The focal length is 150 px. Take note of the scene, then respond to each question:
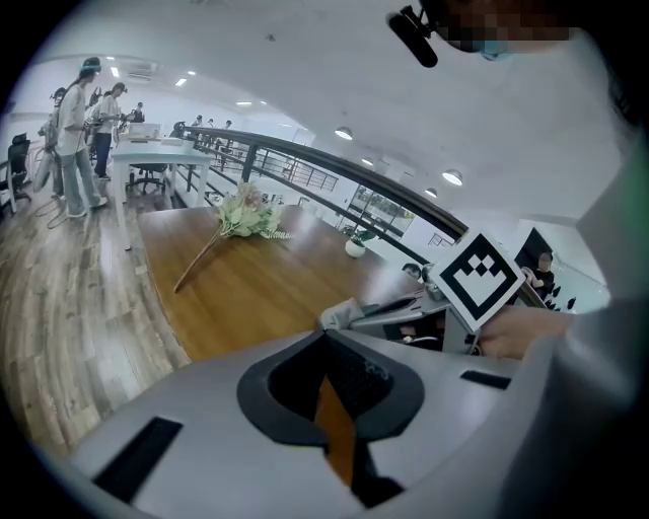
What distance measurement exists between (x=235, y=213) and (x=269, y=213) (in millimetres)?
93

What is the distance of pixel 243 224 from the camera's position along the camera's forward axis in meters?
0.278

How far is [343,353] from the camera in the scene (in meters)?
0.081

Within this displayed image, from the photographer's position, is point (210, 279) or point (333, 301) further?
point (333, 301)

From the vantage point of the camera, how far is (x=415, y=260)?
0.631 m

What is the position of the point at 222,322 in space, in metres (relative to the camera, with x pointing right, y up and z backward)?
(-0.119, -0.077, -0.154)

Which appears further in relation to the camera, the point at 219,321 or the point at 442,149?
the point at 442,149

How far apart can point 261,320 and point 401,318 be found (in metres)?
0.165

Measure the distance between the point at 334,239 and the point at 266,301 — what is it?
13.76 inches

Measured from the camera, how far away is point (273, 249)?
0.321 metres

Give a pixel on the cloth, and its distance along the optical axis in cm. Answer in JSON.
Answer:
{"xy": [343, 314], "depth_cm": 20.1}

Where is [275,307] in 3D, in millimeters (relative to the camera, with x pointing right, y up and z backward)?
(-69, -71, -207)

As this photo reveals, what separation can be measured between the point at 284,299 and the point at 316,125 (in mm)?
5535

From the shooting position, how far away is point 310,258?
35.4 centimetres

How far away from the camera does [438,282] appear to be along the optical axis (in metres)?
0.110

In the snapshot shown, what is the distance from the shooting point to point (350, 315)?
7.84 inches

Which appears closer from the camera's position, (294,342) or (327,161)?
(294,342)

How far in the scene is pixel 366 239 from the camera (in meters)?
0.433
